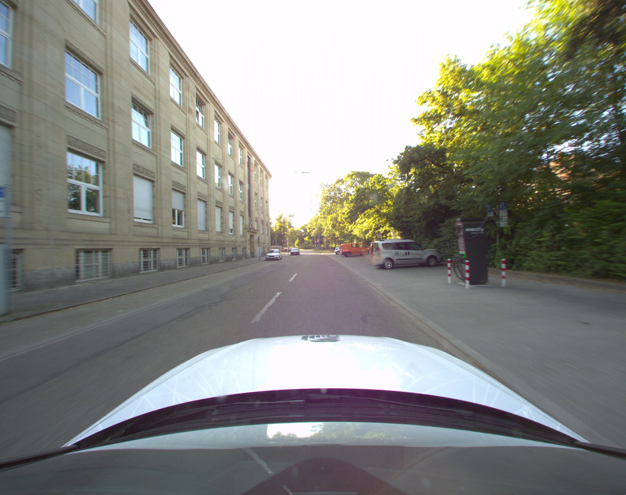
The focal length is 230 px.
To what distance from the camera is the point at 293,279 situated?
437 inches

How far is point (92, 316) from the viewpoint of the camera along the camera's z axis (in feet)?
18.8

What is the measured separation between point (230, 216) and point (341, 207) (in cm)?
2614

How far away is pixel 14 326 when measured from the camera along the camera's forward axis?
5194 millimetres

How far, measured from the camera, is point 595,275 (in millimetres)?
7673

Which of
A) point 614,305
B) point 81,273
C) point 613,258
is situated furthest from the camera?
point 81,273

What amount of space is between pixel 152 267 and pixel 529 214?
64.4ft

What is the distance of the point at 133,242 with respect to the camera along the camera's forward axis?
41.5 ft

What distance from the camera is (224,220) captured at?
24.8m

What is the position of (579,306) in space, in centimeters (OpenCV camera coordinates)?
(574, 130, 514)

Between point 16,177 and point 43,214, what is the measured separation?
1.32 m

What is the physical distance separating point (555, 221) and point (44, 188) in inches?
749

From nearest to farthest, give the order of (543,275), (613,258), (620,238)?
1. (620,238)
2. (613,258)
3. (543,275)

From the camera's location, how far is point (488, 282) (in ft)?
27.8

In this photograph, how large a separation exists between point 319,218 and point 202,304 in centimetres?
5634

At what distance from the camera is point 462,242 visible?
8.36 meters

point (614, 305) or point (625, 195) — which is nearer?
point (614, 305)

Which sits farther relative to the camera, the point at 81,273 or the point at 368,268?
the point at 368,268

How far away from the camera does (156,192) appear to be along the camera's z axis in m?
14.8

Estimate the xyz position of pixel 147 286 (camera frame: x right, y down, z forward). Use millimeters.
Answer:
(-7129, 1647, 9816)

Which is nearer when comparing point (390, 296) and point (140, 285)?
point (390, 296)

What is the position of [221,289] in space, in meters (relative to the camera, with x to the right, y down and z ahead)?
(-3.67, 1.66, 9.00)

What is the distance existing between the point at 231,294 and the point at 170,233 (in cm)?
1085
